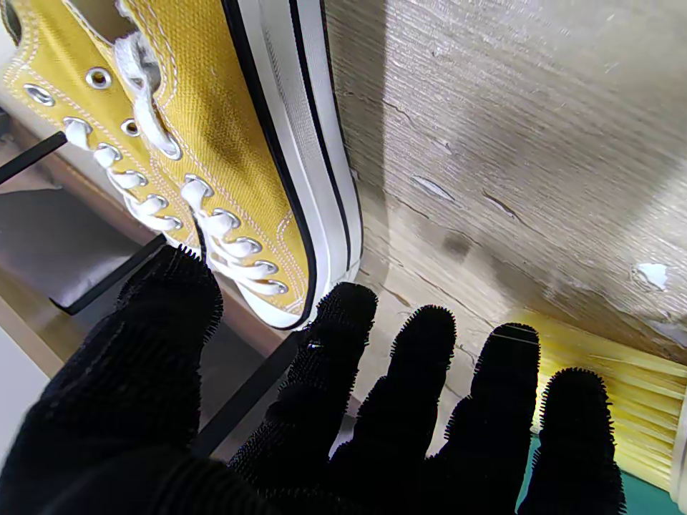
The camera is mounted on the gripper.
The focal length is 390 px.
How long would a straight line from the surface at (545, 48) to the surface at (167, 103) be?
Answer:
9.6 cm
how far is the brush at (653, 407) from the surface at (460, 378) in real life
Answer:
11.6 cm
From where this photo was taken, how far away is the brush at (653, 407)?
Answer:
12.9 cm
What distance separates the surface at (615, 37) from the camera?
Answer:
7.8 cm
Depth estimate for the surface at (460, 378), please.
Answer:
23.7 cm
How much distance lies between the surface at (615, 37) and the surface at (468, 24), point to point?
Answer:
3.2 cm
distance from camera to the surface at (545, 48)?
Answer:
8.8 cm
